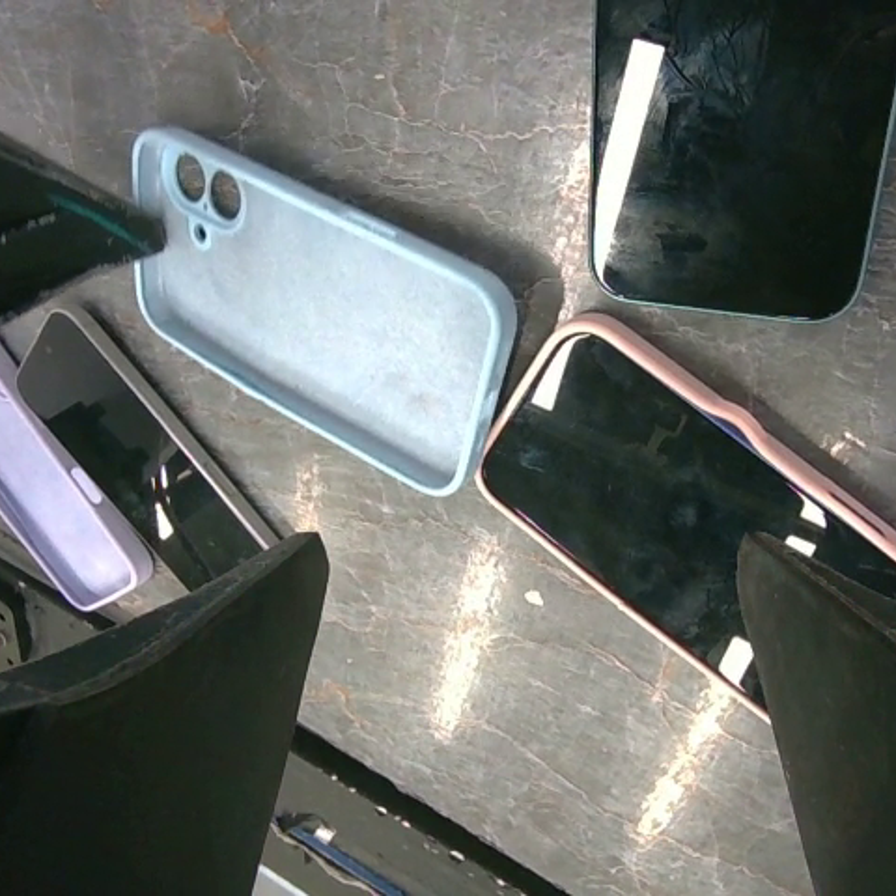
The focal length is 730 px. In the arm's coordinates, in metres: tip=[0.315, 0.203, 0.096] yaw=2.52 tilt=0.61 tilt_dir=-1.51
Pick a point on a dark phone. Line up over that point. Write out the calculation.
Dark phone: pixel (644, 490)
Going straight down, the gripper lands at: (635, 430)
Error right in the picture ≈ 0.003 m
Error up in the picture ≈ -0.018 m
Picture right, in the arm's axes = (cos(yaw), sin(yaw)) = (cos(2.52), sin(2.52)) = (-0.813, 0.582)
Picture up, in the arm's axes = (-sin(yaw), cos(yaw)) = (-0.582, -0.813)
Move = error right × picture right + error up × picture up = 0.003 × (-0.813, 0.582) + (-0.018) × (-0.582, -0.813) = (0.008, 0.016) m
Target = tip + move = (0.315, 0.203) + (0.008, 0.016) = (0.323, 0.219) m
Distance to move = √(0.008² + 0.016²) = 0.018 m
Lined up before moving (within 0.02 m)? 0.018 < 0.02, so yes
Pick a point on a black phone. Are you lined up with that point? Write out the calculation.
Black phone: pixel (743, 112)
Going straight down, the gripper lands at: (635, 430)
Error right in the picture ≈ 0.022 m
Error up in the picture ≈ 0.083 m
Picture right, in the arm's axes = (cos(yaw), sin(yaw)) = (cos(2.52), sin(2.52)) = (-0.813, 0.582)
Picture up, in the arm's axes = (-sin(yaw), cos(yaw)) = (-0.582, -0.813)
Move = error right × picture right + error up × picture up = 0.022 × (-0.813, 0.582) + 0.083 × (-0.582, -0.813) = (-0.066, -0.055) m
Target = tip + move = (0.315, 0.203) + (-0.066, -0.055) = (0.249, 0.148) m
Distance to move = √((-0.066)² + (-0.055)²) = 0.086 m
Lined up (within 0.02 m)? 0.086 ≥ 0.02, so no
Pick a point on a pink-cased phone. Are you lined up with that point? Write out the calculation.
Pink-cased phone: pixel (801, 476)
Going straight down, the gripper lands at: (635, 430)
Error right in the picture ≈ 0.046 m
Error up in the picture ≈ -0.006 m
Picture right, in the arm's axes = (cos(yaw), sin(yaw)) = (cos(2.52), sin(2.52)) = (-0.813, 0.582)
Picture up, in the arm's axes = (-sin(yaw), cos(yaw)) = (-0.582, -0.813)
Move = error right × picture right + error up × picture up = 0.046 × (-0.813, 0.582) + (-0.006) × (-0.582, -0.813) = (-0.034, 0.032) m
Target = tip + move = (0.315, 0.203) + (-0.034, 0.032) = (0.281, 0.235) m
Distance to move = √((-0.034)² + 0.032²) = 0.047 m
Lined up (within 0.02 m)? 0.047 ≥ 0.02, so no
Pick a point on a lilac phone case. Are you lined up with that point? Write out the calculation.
Lilac phone case: pixel (71, 531)
Going straight down, the gripper lands at: (635, 430)
Error right in the picture ≈ -0.294 m
Error up in the picture ≈ -0.103 m
Picture right, in the arm's axes = (cos(yaw), sin(yaw)) = (cos(2.52), sin(2.52)) = (-0.813, 0.582)
Picture up, in the arm's axes = (-sin(yaw), cos(yaw)) = (-0.582, -0.813)
Move = error right × picture right + error up × picture up = -0.294 × (-0.813, 0.582) + (-0.103) × (-0.582, -0.813) = (0.299, -0.087) m
Target = tip + move = (0.315, 0.203) + (0.299, -0.087) = (0.614, 0.116) m
Distance to move = √(0.299² + (-0.087)²) = 0.311 m
Lined up (within 0.02 m)? 0.311 ≥ 0.02, so no
